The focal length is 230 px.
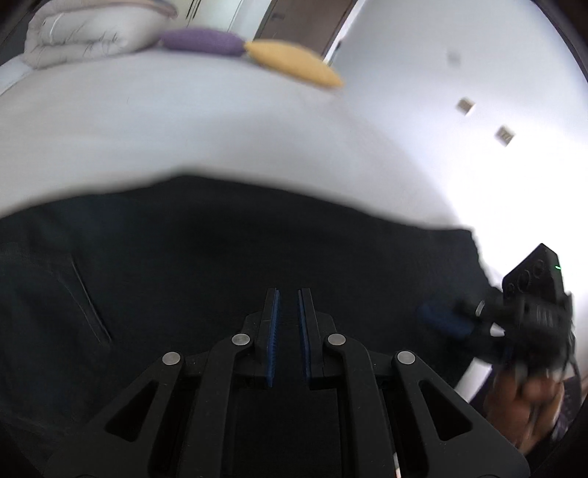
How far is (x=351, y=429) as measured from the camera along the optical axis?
42mm

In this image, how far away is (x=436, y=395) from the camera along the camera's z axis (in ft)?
0.164

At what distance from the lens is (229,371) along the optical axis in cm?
6.2

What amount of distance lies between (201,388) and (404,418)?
6.4 centimetres

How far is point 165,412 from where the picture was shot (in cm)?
4.5

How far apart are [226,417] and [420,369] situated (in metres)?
0.065

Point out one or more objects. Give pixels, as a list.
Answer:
- purple pillow [202,40]
- folded white duvet [85,33]
- white bed [183,121]
- yellow pillow [294,62]

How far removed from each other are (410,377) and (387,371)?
1.0 centimetres

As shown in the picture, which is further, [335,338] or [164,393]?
[335,338]

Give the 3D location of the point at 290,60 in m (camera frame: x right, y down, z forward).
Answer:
(0.013, -0.854, 0.825)

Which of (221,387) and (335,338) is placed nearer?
(221,387)

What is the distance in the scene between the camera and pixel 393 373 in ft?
0.215

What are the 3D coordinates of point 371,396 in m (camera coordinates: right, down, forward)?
(0.024, 0.045, 0.051)

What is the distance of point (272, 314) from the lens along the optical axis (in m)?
0.101

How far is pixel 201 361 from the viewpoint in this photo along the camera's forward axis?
7.3 centimetres

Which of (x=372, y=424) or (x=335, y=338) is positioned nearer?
(x=372, y=424)

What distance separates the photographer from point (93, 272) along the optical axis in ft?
0.521
